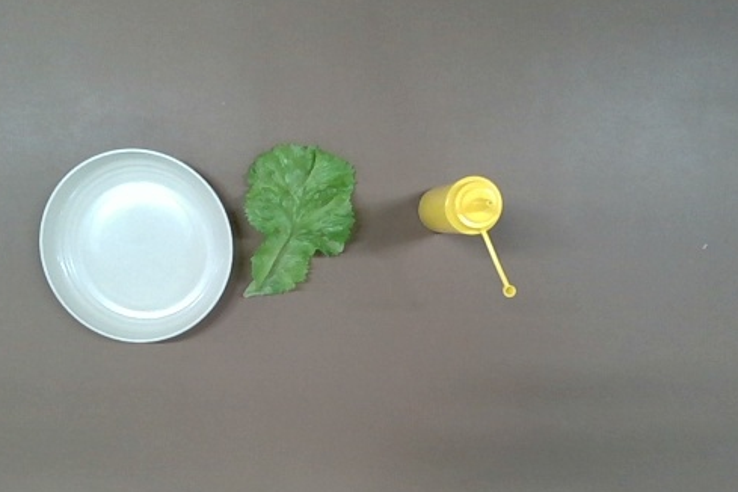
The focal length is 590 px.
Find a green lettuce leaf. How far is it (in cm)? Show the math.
Position in the image: (299, 184)
Edge pixels: (299, 145), (299, 282)
Size in the image = 282 − 145 = 137 px
True size ≈ 14.1 cm
Depth = focal length × true size ÷ size in the image = 590 × 14.1 ÷ 137 = 60.7 cm
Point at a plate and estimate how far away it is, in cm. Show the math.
Position in the image: (135, 230)
Edge pixels: (39, 246), (231, 246)
Size in the image = 231 − 39 = 192 px
True size ≈ 20.1 cm
Depth = focal length × true size ÷ size in the image = 590 × 20.1 ÷ 192 = 61.8 cm
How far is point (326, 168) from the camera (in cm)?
59.3
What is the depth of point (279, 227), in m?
0.60
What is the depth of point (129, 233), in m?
0.62
